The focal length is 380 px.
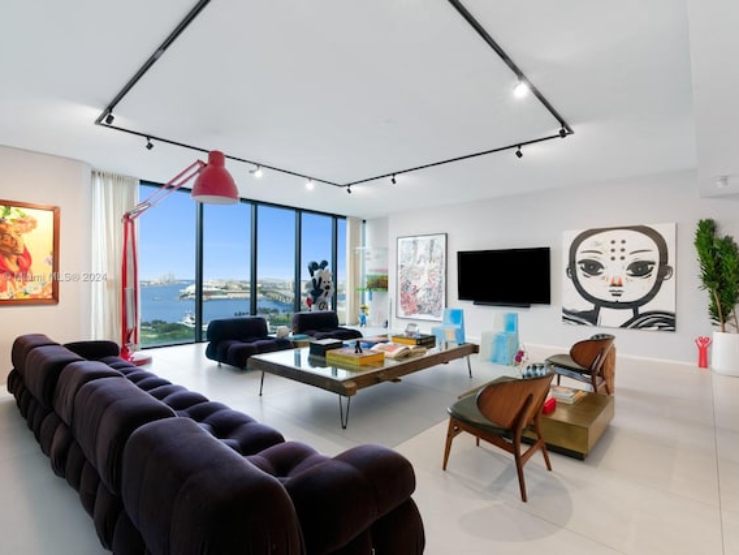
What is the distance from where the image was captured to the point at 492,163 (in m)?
5.32

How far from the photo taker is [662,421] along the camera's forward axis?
3.52m

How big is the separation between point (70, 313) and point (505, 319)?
20.4 ft

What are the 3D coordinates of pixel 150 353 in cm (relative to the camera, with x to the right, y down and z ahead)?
(-355, 123, 595)

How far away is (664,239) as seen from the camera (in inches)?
230

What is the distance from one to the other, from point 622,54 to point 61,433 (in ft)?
14.6

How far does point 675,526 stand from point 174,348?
6.63 m

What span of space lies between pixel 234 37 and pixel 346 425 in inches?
123

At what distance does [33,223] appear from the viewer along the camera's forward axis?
4549 millimetres

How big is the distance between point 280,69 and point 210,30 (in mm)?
581

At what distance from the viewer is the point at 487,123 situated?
12.8 ft

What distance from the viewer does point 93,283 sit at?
5.56 m

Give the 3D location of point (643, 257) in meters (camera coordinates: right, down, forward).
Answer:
(4.25, -0.31, 6.00)

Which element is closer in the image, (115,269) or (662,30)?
(662,30)

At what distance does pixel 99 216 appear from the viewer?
561cm

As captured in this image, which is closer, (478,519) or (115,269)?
(478,519)

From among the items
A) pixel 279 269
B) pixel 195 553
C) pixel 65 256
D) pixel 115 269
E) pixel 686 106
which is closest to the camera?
pixel 195 553

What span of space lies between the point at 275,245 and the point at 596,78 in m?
6.51

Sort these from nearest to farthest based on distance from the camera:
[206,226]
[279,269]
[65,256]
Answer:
[65,256], [206,226], [279,269]

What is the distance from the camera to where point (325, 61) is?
110 inches

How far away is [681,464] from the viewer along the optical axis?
274cm

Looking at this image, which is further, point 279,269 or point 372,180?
point 279,269

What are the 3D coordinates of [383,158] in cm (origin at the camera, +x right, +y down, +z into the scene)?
(18, -161, 509)
